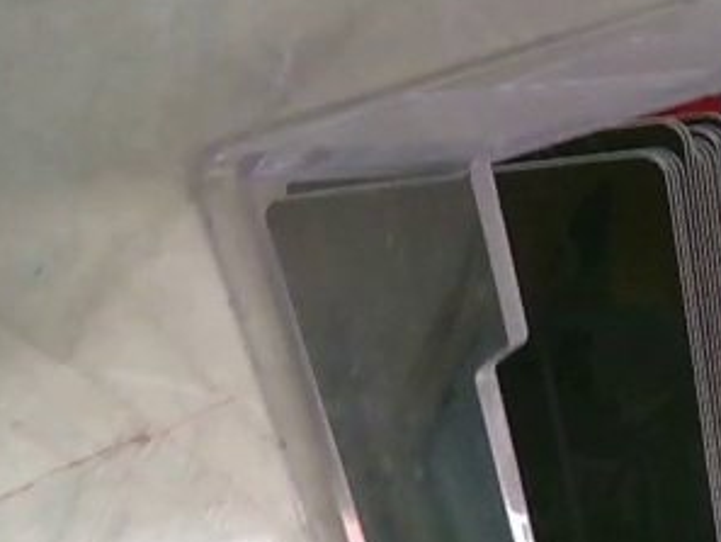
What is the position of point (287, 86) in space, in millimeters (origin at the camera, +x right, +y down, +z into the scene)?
(-10, -26, 140)

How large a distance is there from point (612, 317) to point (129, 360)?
67mm

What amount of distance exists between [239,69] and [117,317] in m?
0.04

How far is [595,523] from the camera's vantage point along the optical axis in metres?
0.12

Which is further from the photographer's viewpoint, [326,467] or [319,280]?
[326,467]

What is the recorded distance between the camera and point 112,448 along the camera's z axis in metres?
0.14

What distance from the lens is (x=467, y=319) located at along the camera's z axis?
0.11 m

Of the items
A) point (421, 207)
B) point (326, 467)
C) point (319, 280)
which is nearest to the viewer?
point (421, 207)

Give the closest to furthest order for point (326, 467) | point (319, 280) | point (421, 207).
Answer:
point (421, 207)
point (319, 280)
point (326, 467)

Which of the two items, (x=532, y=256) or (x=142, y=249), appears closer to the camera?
(x=532, y=256)

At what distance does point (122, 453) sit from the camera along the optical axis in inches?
5.42

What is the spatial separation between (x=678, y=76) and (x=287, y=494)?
0.09 meters

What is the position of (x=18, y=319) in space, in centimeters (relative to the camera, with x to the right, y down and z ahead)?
(-4.4, 0.6, 12.9)

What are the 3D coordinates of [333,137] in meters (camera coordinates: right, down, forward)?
(-0.003, -0.019, 0.137)

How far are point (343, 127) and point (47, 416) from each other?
5.7 cm

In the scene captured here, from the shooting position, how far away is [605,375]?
11.3cm

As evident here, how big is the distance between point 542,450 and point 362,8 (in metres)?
0.07

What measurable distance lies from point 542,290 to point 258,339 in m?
0.05

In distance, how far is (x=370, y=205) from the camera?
11.8cm

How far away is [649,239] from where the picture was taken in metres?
0.10

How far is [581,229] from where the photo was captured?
10.9 cm

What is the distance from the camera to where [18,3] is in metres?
0.12
